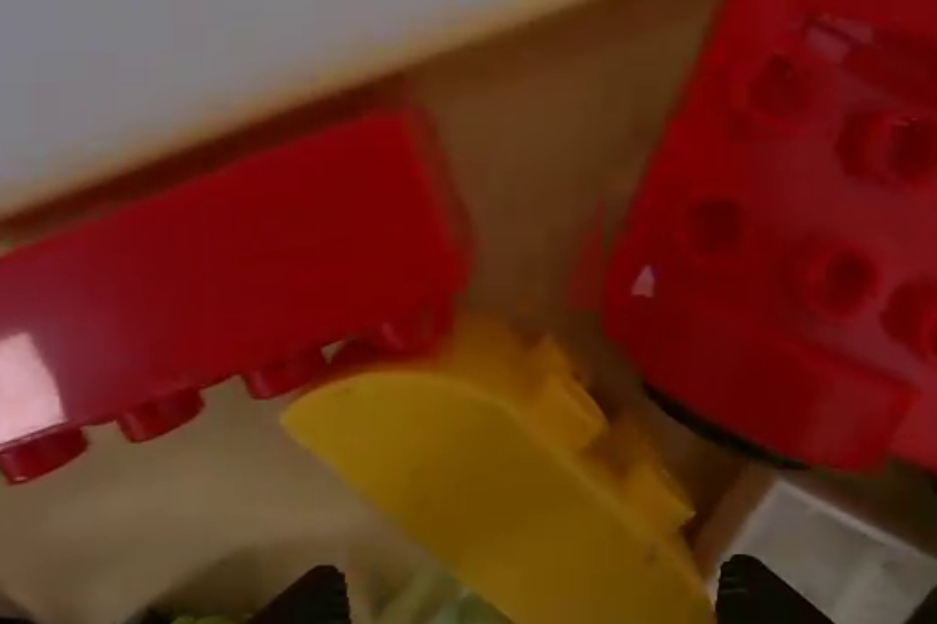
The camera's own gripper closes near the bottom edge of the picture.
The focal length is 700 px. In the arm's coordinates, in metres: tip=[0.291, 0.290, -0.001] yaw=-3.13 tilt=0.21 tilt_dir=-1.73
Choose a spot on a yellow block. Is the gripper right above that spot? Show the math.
Yellow block: at (517, 519)
Spot straight below the gripper: (535, 599)
Offset right in the picture ≈ -0.002 m
Offset up in the picture ≈ 0.018 m
Picture right, in the arm's axes = (cos(yaw), sin(yaw)) = (cos(-3.13), sin(-3.13)) = (-1.000, -0.012)
Picture up, in the arm's axes = (-sin(yaw), cos(yaw)) = (0.012, -1.000)
Move = offset right × picture right + offset up × picture up = -0.002 × (-1.000, -0.012) + 0.018 × (0.012, -1.000) = (0.002, -0.018) m
Target = tip + move = (0.291, 0.290) + (0.002, -0.018) = (0.293, 0.272) m
Length of the move = √(0.002² + (-0.018)²) = 0.018 m
Lined up (within 0.02 m)? 0.018 < 0.02, so yes
